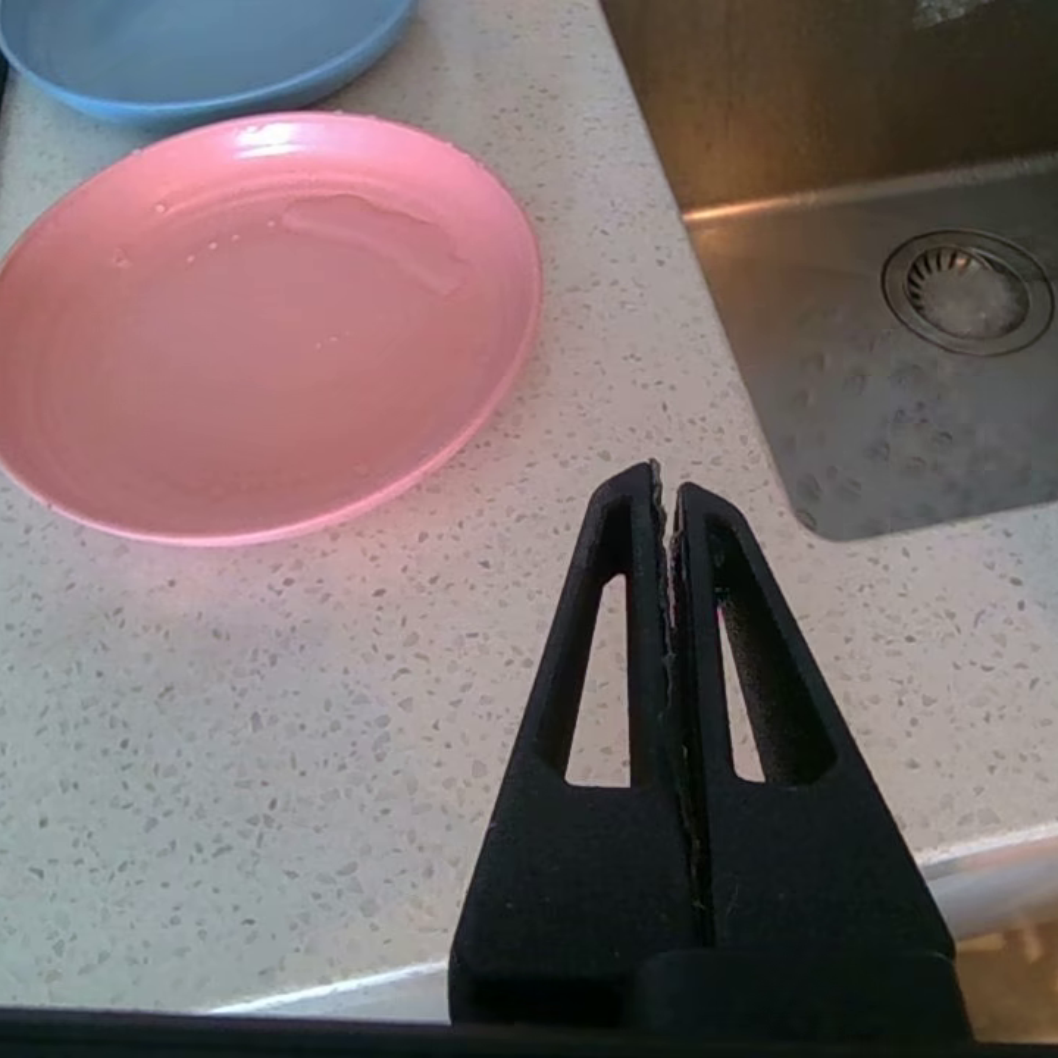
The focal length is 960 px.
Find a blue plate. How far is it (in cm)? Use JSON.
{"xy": [166, 63], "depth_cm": 45.0}
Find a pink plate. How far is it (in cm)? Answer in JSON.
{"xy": [250, 335], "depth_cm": 36.6}
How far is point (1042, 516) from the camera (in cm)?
30.6
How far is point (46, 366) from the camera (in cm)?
34.3
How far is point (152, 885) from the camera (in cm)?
25.9
